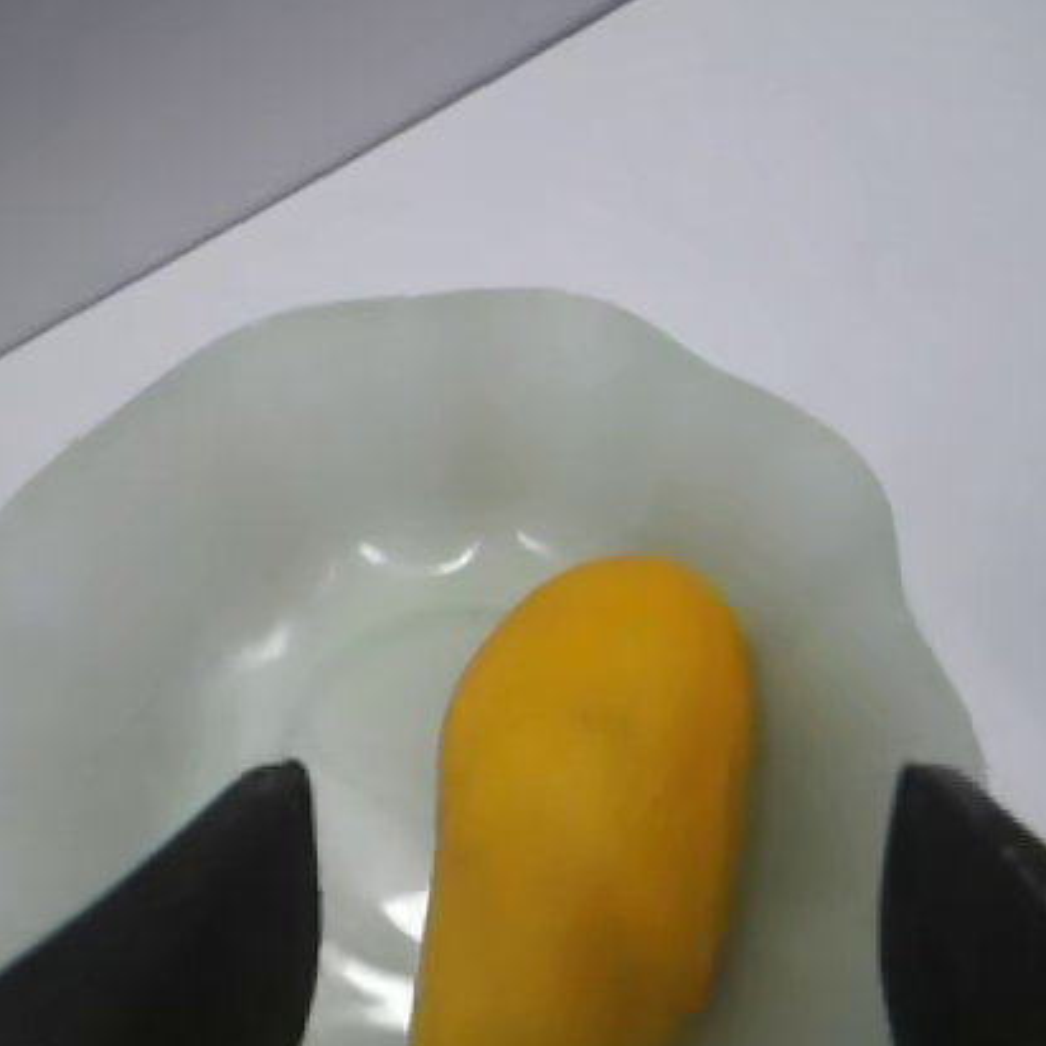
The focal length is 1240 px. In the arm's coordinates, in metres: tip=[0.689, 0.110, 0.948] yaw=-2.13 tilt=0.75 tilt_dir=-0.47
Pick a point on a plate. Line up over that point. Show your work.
Plate: at (135, 539)
Where the gripper would land: (633, 949)
Gap right in the picture ≈ -0.111 m
Gap up in the picture ≈ 0.087 m
Picture right, in the arm's axes = (cos(yaw), sin(yaw)) = (cos(-2.13), sin(-2.13)) = (-0.531, -0.848)
Picture up, in the arm's axes = (-sin(yaw), cos(yaw)) = (0.848, -0.531)
Move = gap right × picture right + gap up × picture up = -0.111 × (-0.531, -0.848) + 0.087 × (0.848, -0.531) = (0.133, 0.048) m
New position = tip + move = (0.689, 0.110) + (0.133, 0.048) = (0.822, 0.158) m
Distance to move = √(0.133² + 0.048²) = 0.141 m
Lined up to begin with (within 0.02 m)? 0.141 ≥ 0.02, so no
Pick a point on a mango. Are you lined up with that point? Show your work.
Mango: at (590, 818)
Where the gripper would land: (633, 949)
Gap right in the picture ≈ -0.008 m
Gap up in the picture ≈ 0.024 m
Picture right, in the arm's axes = (cos(yaw), sin(yaw)) = (cos(-2.13), sin(-2.13)) = (-0.531, -0.848)
Picture up, in the arm's axes = (-sin(yaw), cos(yaw)) = (0.848, -0.531)
Move = gap right × picture right + gap up × picture up = -0.008 × (-0.531, -0.848) + 0.024 × (0.848, -0.531) = (0.025, -0.006) m
New position = tip + move = (0.689, 0.110) + (0.025, -0.006) = (0.714, 0.104) m
Distance to move = √(0.025² + (-0.006)²) = 0.026 m
Lined up (within 0.02 m)? 0.026 ≥ 0.02, so no
